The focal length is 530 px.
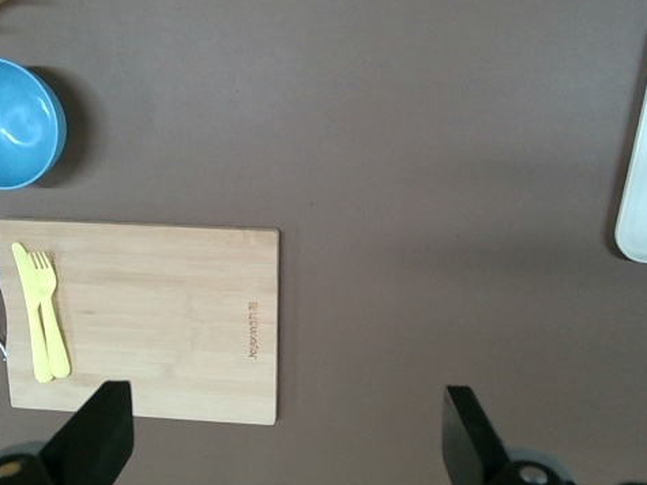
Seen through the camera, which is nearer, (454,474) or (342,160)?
(454,474)

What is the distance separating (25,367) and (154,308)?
7.29 inches

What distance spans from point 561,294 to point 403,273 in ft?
0.596

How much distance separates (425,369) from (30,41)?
1.906 ft

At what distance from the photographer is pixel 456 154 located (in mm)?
572

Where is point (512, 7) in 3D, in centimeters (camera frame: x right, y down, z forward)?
(19.6, -24.4, 53.3)

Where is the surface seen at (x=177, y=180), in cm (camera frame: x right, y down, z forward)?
(-16.4, -7.0, 59.1)

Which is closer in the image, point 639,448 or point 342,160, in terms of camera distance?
point 342,160

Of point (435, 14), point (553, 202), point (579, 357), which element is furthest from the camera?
point (579, 357)

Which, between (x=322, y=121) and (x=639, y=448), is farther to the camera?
(x=639, y=448)

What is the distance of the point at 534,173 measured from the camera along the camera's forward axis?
0.573 metres

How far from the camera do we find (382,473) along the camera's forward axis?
2.190ft

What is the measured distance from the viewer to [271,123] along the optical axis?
0.572 m

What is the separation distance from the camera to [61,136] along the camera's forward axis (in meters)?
0.549

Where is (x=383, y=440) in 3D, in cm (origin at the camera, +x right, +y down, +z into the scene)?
(7.3, 24.2, 65.7)

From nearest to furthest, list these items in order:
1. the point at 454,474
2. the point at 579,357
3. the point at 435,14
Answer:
the point at 454,474, the point at 435,14, the point at 579,357

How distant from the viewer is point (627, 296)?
1.969 feet

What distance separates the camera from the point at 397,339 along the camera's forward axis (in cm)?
62.5

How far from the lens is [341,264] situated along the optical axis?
60.7cm

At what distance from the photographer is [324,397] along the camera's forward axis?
0.646 meters

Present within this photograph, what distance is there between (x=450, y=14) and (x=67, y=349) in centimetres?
57.9

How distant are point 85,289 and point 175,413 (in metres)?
0.184

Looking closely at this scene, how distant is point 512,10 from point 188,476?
0.667 metres
